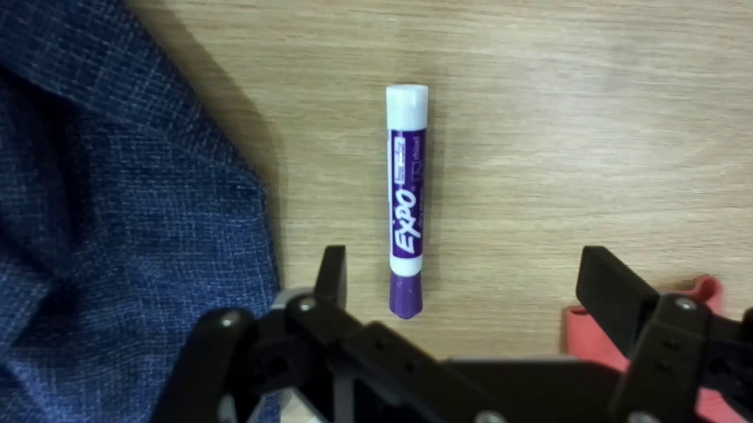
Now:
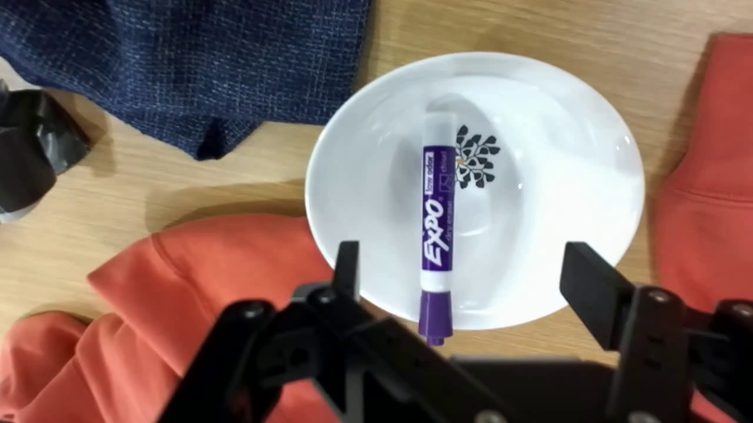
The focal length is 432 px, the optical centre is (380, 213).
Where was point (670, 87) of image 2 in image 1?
[540, 345]
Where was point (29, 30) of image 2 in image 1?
out of view
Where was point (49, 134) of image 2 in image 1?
out of view
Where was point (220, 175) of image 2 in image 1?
out of view
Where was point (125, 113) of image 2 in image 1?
out of view
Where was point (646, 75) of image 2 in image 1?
[520, 341]
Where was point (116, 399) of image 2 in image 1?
out of view
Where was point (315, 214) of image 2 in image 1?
out of view
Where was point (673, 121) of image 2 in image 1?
hidden
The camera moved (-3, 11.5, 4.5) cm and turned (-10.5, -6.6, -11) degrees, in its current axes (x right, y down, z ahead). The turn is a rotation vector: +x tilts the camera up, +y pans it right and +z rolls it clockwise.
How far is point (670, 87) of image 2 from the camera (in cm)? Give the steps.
In image 1: (540, 345)
Lens distortion: small
With the camera's turn undone = (540, 345) rotated by (10.5, 6.6, 11) degrees = (569, 299)
Shift in y = 299 - 87 = 212 px
Pixels from centre = 299 - 213 = 86 px
Depth = (focal length * move down - pixels from centre * move ahead) / shift = (432 * 11.5 - 86 * 4.5) / 212 = (4968 - 387) / 212 = 4581 / 212 = 21.6 cm
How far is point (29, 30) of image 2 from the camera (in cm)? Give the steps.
In image 1: out of view, so can't triangulate
Depth ~ 20.0 cm
